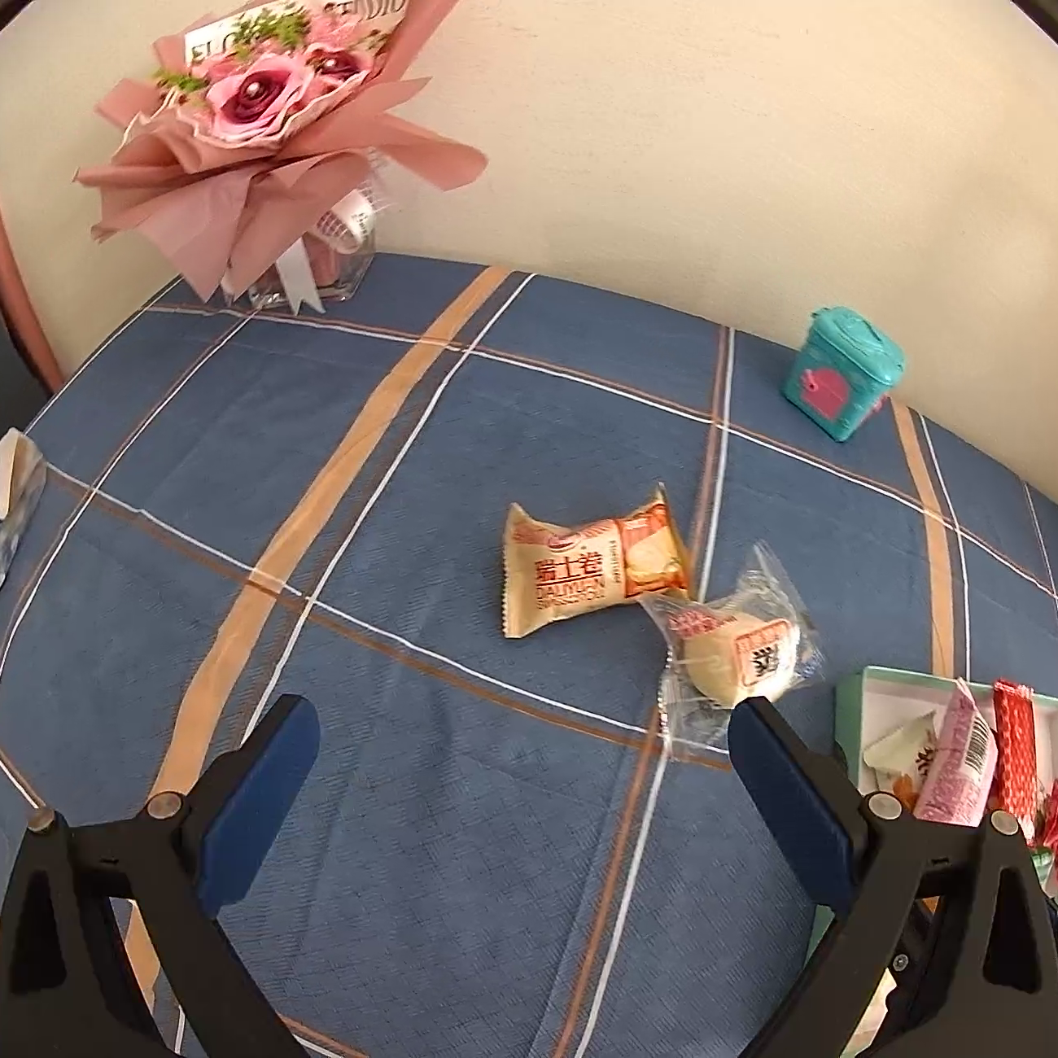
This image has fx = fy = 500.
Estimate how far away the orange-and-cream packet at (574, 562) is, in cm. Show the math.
Physical span ≈ 9.3 cm
Edge pixels: (505, 572), (684, 548)
Span in pixels = √((684 - 505)² + (572 - 548)²) = 181 px
Distance from the camera = focal length × physical span / span in pixels = 500 × 9.3 / 181 = 25.7 cm
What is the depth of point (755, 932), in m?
0.18
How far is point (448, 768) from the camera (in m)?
0.22
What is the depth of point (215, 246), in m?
0.26
